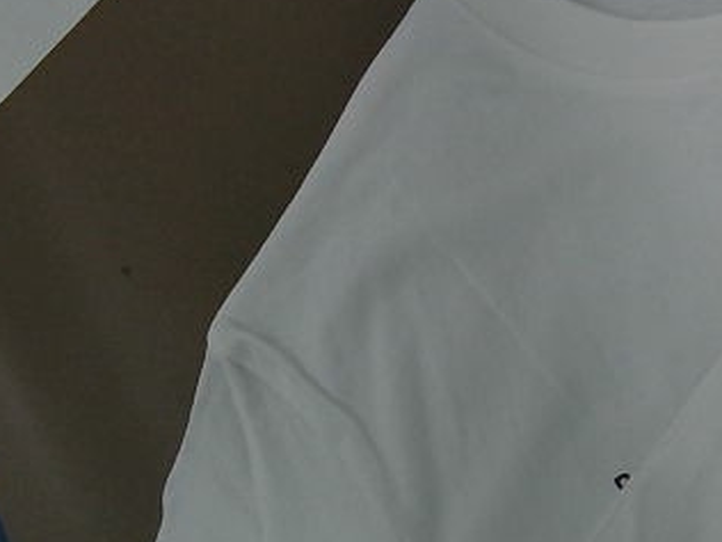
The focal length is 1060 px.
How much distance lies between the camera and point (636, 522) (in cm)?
33.4

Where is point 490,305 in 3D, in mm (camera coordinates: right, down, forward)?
(46, 12, 371)

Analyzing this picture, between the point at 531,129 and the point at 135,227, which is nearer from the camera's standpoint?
the point at 531,129

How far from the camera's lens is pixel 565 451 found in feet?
1.146

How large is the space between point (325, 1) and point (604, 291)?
0.540ft

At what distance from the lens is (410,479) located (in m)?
0.376

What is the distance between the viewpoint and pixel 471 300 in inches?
14.74

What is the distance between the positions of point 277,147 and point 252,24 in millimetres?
55

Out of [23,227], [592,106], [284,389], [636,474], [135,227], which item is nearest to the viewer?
[636,474]

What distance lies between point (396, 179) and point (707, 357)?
0.132m

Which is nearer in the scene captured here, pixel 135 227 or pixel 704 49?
pixel 704 49

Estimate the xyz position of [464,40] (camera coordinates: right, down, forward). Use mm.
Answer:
(38, -84, 390)

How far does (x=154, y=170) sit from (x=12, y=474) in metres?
0.151

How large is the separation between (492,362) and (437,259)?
0.143 ft

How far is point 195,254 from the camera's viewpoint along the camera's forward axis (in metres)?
0.439

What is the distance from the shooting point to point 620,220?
1.156 feet

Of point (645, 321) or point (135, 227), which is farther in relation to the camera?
point (135, 227)

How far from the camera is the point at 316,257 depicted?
0.409m

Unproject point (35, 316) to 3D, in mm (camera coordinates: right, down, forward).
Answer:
(-146, 21, 478)

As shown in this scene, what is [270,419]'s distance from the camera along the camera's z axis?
40.9cm

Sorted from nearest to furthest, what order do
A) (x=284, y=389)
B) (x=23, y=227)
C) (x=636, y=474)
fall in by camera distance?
(x=636, y=474), (x=284, y=389), (x=23, y=227)

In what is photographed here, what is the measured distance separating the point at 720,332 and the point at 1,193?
0.332 metres

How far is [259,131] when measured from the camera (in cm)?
43.1
